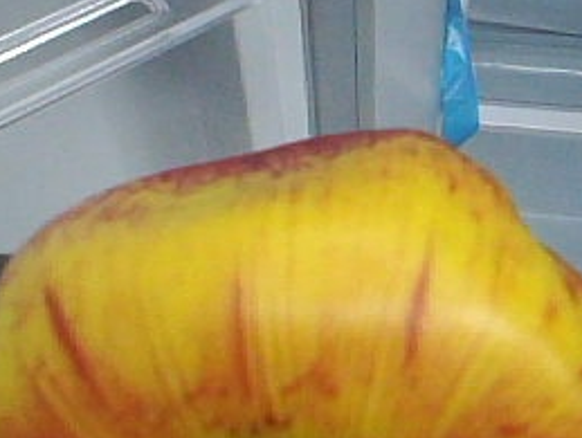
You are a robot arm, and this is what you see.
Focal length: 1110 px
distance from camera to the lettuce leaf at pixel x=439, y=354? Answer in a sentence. The camera can't see the lettuce leaf from here.
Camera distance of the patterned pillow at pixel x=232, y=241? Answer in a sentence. I can't tell, because I don't see any patterned pillow.
Is the apple at pixel x=315, y=279 less than 7 inches from the camera? Yes.
Depth comparison between the spot at pixel x=131, y=176 and the spot at pixel x=264, y=158: which is farther? Answer in a sentence. The spot at pixel x=131, y=176 is the farther one.
